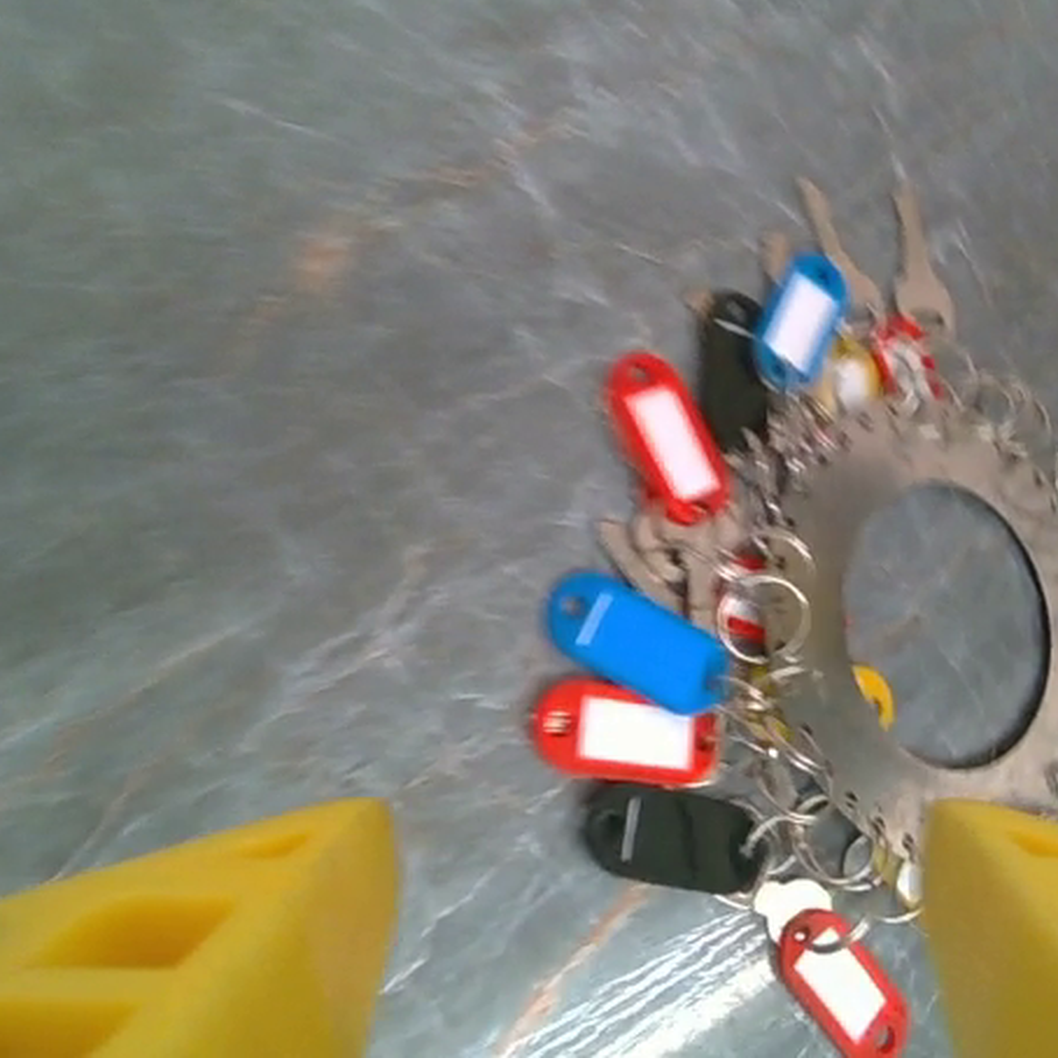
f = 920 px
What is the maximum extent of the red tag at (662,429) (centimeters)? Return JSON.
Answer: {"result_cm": 4.8}
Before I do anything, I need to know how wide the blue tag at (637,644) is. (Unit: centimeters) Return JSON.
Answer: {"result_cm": 2.1}
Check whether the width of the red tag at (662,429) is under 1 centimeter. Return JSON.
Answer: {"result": false}
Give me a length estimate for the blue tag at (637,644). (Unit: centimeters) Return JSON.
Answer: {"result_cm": 5.1}
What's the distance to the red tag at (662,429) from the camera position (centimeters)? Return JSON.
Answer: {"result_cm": 24.1}
